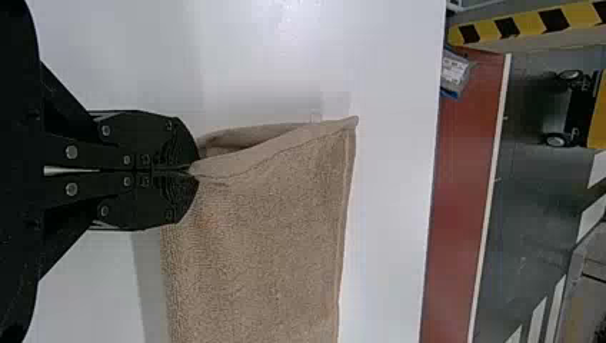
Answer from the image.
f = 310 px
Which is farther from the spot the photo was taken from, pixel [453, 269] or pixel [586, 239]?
pixel [586, 239]
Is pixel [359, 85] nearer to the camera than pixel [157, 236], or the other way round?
pixel [157, 236]
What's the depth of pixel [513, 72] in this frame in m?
2.47 m
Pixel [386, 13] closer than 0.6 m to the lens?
yes
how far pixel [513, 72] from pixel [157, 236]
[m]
3.01 m
